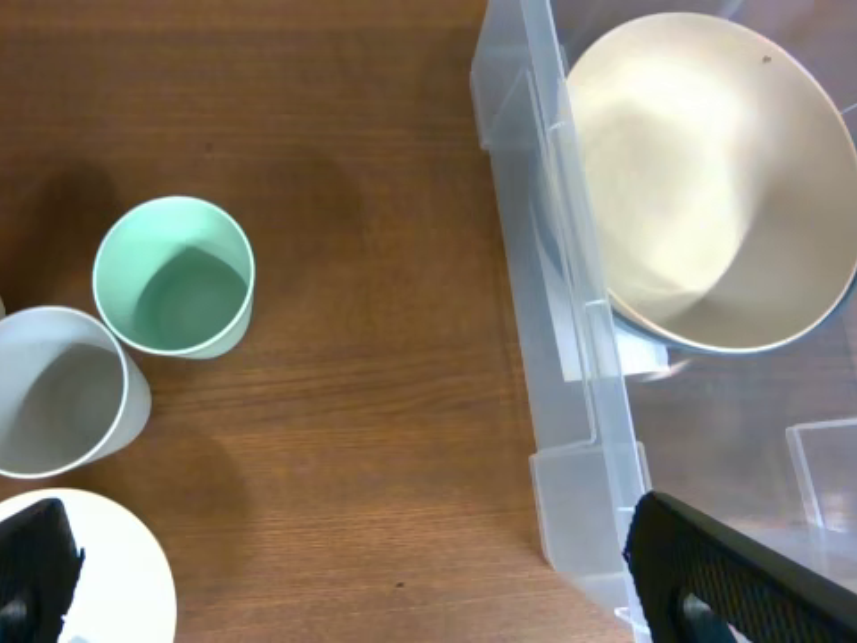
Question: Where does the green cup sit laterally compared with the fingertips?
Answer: From here, 4.4 inches to the left.

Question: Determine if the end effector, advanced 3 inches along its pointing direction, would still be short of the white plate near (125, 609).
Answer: yes

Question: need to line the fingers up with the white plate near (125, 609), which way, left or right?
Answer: The white plate near (125, 609)? left.

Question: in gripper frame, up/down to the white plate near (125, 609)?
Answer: 7.7 inches down in the wrist view.

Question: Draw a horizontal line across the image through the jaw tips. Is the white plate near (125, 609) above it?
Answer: No.

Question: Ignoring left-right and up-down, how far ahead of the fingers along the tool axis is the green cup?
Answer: Around 10.0 inches to go.

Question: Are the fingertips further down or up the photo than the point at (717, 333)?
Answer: The fingertips are further down in the photo.

